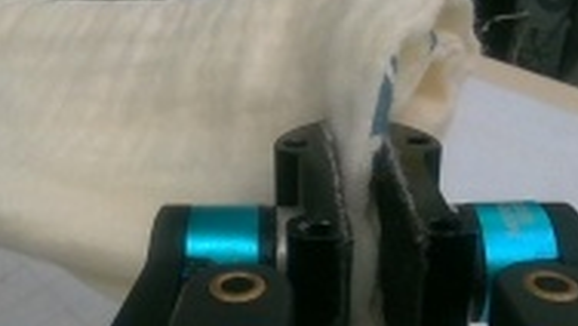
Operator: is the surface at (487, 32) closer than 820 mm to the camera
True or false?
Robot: false
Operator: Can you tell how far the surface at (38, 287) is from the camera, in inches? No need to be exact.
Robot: ~12 in
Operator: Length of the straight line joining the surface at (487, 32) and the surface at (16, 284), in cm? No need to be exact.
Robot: ~161 cm
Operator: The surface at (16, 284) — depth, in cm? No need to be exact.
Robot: ~30 cm
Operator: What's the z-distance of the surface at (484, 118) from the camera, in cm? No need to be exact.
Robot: ~42 cm
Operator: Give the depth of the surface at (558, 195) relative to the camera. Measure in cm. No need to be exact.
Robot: ~36 cm
